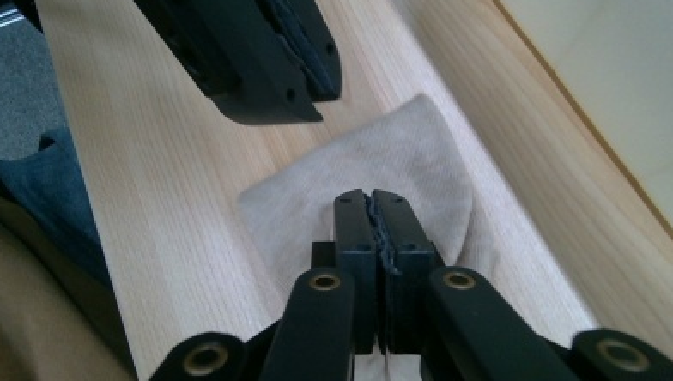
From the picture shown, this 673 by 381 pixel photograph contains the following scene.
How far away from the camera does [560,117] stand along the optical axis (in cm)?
16.3

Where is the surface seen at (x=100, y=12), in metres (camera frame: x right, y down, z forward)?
(-0.124, -0.093, 0.194)

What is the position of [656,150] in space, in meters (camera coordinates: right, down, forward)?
(0.115, -0.014, 0.133)

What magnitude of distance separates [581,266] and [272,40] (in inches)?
5.63

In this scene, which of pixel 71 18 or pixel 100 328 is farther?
pixel 71 18

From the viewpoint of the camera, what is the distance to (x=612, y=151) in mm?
153

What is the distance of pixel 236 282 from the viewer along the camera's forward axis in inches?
5.96

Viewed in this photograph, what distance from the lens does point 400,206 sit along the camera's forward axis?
7.8cm

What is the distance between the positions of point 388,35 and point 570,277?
0.132 meters

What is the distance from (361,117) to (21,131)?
1.185m

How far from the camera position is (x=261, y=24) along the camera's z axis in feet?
0.235

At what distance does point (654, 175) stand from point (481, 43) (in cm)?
9.0

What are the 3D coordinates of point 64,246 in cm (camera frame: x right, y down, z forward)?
(-15.9, 3.3, 21.4)

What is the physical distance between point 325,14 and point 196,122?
0.083 m

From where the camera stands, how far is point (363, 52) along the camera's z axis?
0.178 meters

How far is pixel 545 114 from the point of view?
0.164 m

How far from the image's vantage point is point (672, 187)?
134mm

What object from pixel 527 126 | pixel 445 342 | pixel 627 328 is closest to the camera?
pixel 445 342

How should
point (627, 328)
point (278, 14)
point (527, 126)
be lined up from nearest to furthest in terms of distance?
point (278, 14) → point (627, 328) → point (527, 126)

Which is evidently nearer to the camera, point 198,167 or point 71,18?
point 198,167

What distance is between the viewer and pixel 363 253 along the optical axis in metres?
0.060

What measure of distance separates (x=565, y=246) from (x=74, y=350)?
0.211 metres
